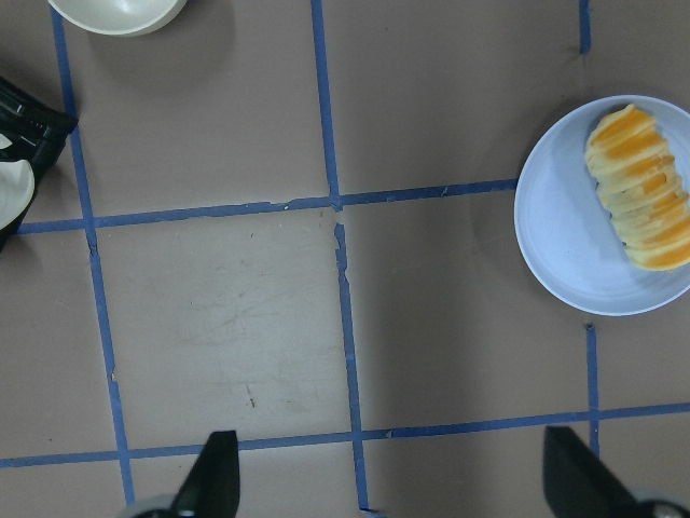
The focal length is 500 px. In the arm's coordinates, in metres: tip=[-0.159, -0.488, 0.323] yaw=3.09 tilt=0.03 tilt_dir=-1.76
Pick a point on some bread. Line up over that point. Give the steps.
Bread: pixel (642, 186)
Going straight down, the gripper lands at: (362, 291)
Gap right in the image ≈ 0.243 m
Gap up in the image ≈ 0.093 m
Image right, in the arm's axes = (cos(yaw), sin(yaw)) = (cos(3.09), sin(3.09)) = (-0.999, 0.052)
Image up, in the arm's axes = (-sin(yaw), cos(yaw)) = (-0.052, -0.999)
Move = gap right * image right + gap up * image up = 0.243 * (-0.999, 0.052) + 0.093 * (-0.052, -0.999) = (-0.248, -0.080) m
Goal = tip + move = (-0.159, -0.488) + (-0.248, -0.080) = (-0.407, -0.568) m
Distance to move = sqrt((-0.248)^2 + (-0.080)^2) = 0.261 m
Lined up before moving (within 0.02 m)? 0.261 >= 0.02, so no
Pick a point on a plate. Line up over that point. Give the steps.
Plate: pixel (561, 233)
Going straight down, the gripper lands at: (362, 291)
Gap right in the image ≈ 0.192 m
Gap up in the image ≈ 0.052 m
Image right, in the arm's axes = (cos(yaw), sin(yaw)) = (cos(3.09), sin(3.09)) = (-0.999, 0.052)
Image up, in the arm's axes = (-sin(yaw), cos(yaw)) = (-0.052, -0.999)
Move = gap right * image right + gap up * image up = 0.192 * (-0.999, 0.052) + 0.052 * (-0.052, -0.999) = (-0.195, -0.042) m
Goal = tip + move = (-0.159, -0.488) + (-0.195, -0.042) = (-0.354, -0.530) m
Distance to move = sqrt((-0.195)^2 + (-0.042)^2) = 0.199 m
Lined up before moving (within 0.02 m)? 0.199 >= 0.02, so no
